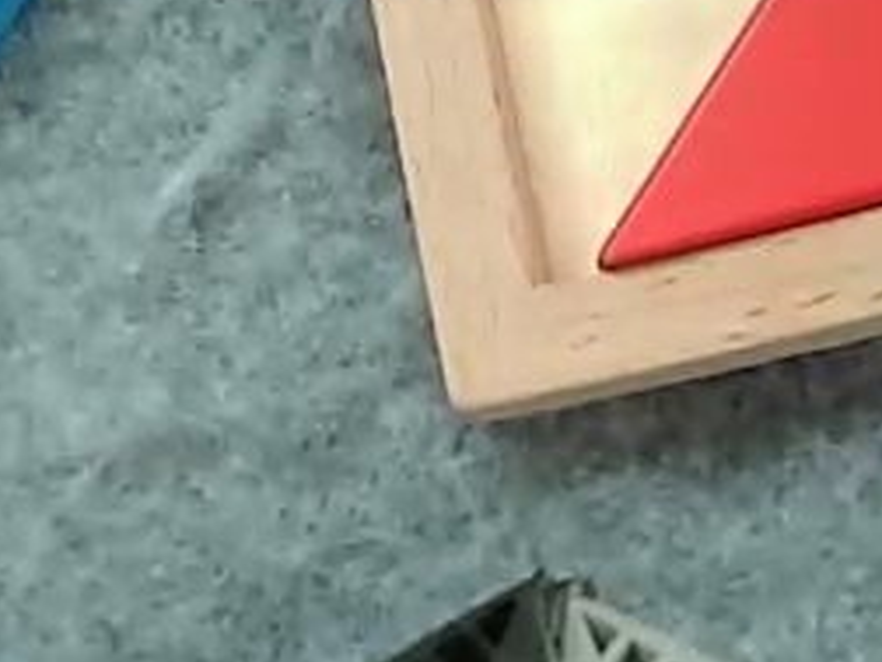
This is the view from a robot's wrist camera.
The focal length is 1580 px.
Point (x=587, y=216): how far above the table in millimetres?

0 mm.

